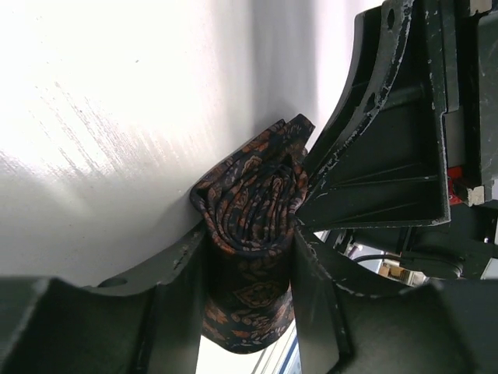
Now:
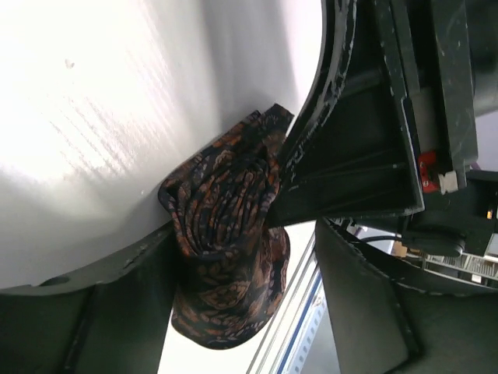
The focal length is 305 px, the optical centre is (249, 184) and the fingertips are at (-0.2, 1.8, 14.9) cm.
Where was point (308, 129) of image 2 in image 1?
[344, 138]
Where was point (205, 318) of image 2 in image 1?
[235, 318]
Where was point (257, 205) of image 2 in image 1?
[286, 208]
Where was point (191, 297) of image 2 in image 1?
[223, 297]
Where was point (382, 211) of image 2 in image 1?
[409, 221]
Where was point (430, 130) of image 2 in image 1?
[458, 147]
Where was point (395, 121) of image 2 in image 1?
[431, 134]
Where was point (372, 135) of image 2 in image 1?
[404, 148]
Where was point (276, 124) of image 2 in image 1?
[299, 133]
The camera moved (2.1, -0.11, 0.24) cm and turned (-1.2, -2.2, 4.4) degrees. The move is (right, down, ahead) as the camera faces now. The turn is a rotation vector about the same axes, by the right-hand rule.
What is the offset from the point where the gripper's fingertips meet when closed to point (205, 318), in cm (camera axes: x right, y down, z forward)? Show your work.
In image 1: (235, 318)
Lens distortion: small
Corrected for the turn = (235, 318) rotated by (1.2, 2.2, -4.4) degrees = (257, 311)
Shift in x = 257 - 205 = 52 px
Pixels from centre = 257 - 249 = 8 px
Depth = (focal length · move right - pixels from centre · move ahead) / shift = (305 · 2.1 - 8 · 0.24) / 52 = (640.5 - 1.92) / 52 = 638.58 / 52 = 12.3 cm
Right of the camera = (x - centre x) · depth / focal length = (205 - 249) · 12.3 / 305 = -1.8 cm
Down from the camera = (y - centre y) · depth / focal length = (318 - 184) · 12.3 / 305 = 5.4 cm
Offset = (right, down, depth) - fingertips = (-1.8, 5.4, 12.3) - (-0.2, 1.8, 14.9) = (-1.6, 3.6, -2.6) cm
Would closing now pinch that exact spot? maybe
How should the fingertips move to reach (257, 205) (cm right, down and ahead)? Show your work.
In image 1: (286, 208)
Lens distortion: small
Corrected for the turn = (286, 208) rotated by (1.2, 2.2, -4.4) degrees = (299, 198)
Shift in x = 299 - 257 = 42 px
Pixels from centre = 299 - 249 = 50 px
Depth = (focal length · move right - pixels from centre · move ahead) / shift = (305 · 2.1 - 50 · 0.24) / 42 = (640.5 - 12) / 42 = 628.5 / 42 = 15.0 cm
Right of the camera = (x - centre x) · depth / focal length = (257 - 249) · 15.0 / 305 = 0.4 cm
Down from the camera = (y - centre y) · depth / focal length = (205 - 184) · 15.0 / 305 = 1.0 cm
Offset = (right, down, depth) - fingertips = (0.4, 1.0, 15.0) - (-0.2, 1.8, 14.9) = (0.6, -0.8, 0.1) cm
Would closing now pinch that exact spot? maybe
